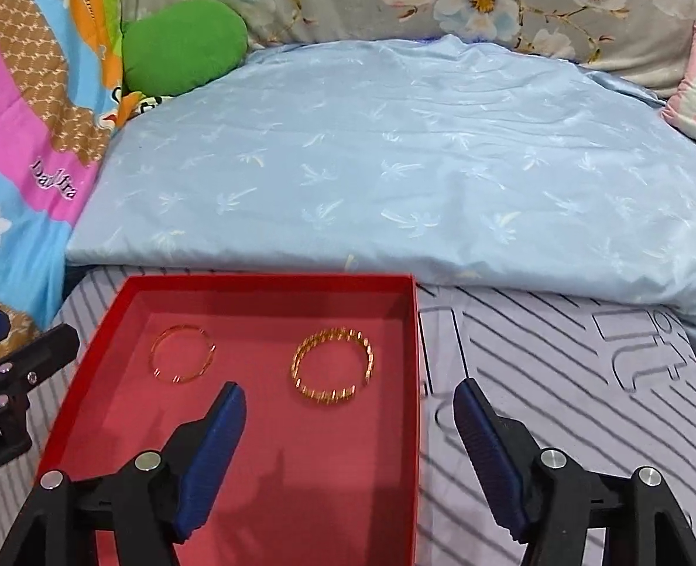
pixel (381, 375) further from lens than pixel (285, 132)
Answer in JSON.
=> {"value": false}
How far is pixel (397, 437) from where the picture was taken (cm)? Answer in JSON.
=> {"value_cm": 21.3}
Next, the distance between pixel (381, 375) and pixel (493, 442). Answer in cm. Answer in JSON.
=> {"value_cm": 16.9}
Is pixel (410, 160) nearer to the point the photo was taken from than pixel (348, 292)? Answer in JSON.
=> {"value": false}
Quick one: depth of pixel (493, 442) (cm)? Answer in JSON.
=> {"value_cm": 8.0}
